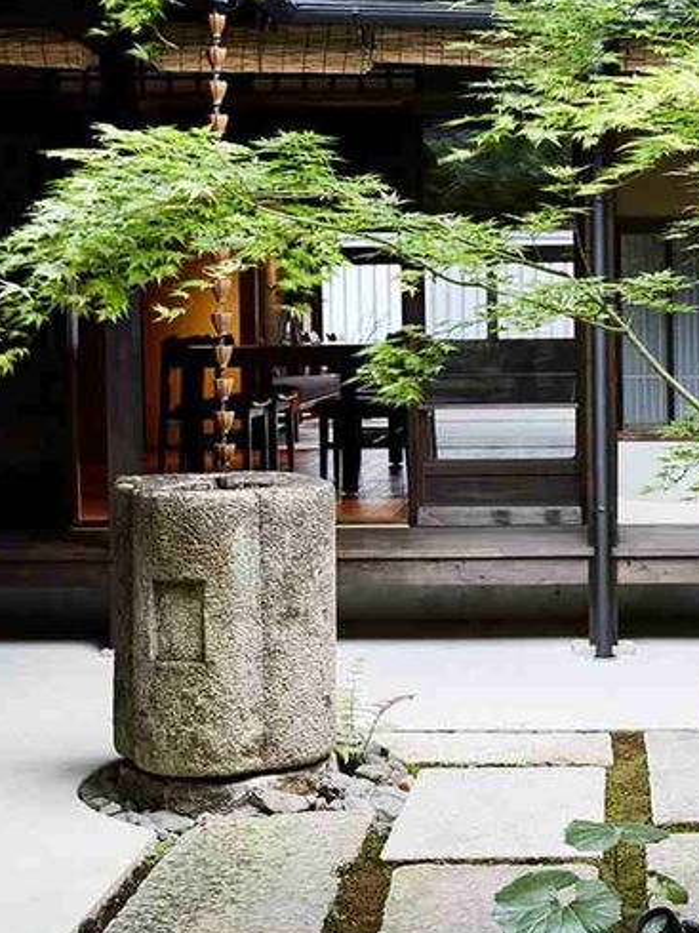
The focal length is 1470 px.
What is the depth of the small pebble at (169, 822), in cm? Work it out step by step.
Endpoints: (137, 814), (193, 825)
True span ≈ 17.8 cm
Apparent span = √((193 − 137)² + (825 − 814)²) = 57 px
Distance from the camera = focal length × true span / apparent span = 1470 × 17.8 / 57 = 459.1 cm
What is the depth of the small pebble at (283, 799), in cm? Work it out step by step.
Endpoints: (255, 801), (312, 801)
True span ≈ 18.2 cm
Apparent span = 312 − 255 = 57 px
Distance from the camera = focal length × true span / apparent span = 1470 × 18.2 / 57 = 469.4 cm
